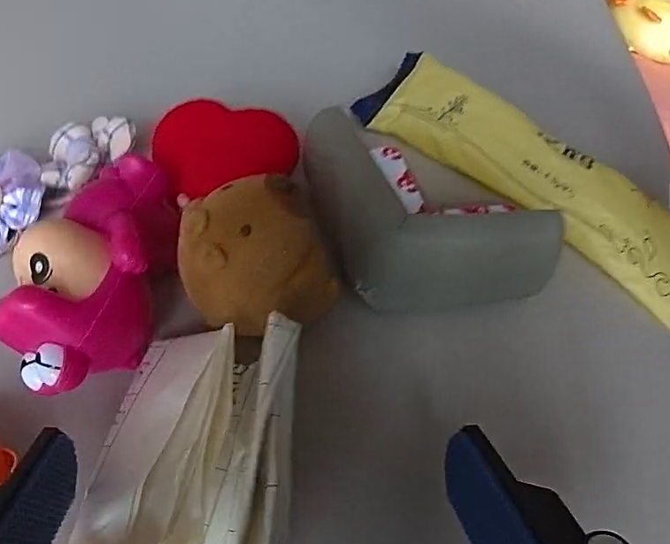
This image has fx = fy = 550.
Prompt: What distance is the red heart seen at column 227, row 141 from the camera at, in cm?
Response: 16.2 centimetres

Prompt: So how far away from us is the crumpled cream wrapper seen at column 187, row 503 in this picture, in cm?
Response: 9.6 centimetres

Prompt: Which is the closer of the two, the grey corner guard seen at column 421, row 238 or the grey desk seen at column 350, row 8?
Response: The grey corner guard

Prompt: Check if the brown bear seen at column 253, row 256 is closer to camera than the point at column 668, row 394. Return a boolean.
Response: True

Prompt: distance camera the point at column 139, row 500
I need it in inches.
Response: 3.8 inches

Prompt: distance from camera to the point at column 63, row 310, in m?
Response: 0.111 metres

